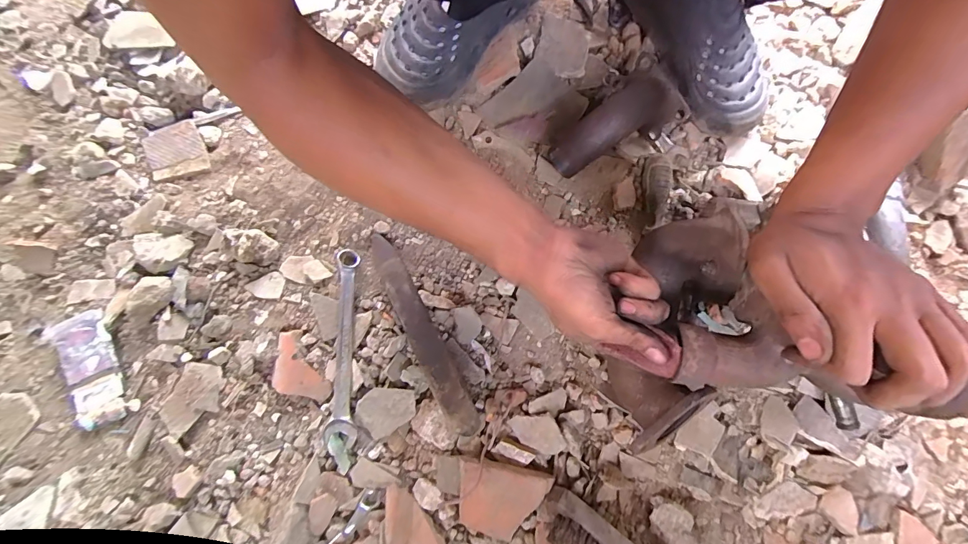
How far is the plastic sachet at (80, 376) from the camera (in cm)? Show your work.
Edges: (70, 317), (110, 423)
Physical span ≈ 12.3 cm
Apparent span = √((110 - 70)² + (423 - 317)²) = 113 px
Focal length ≈ 410 px
Distance = focal length × physical span / apparent span = 410 × 12.3 / 113 = 44.6 cm
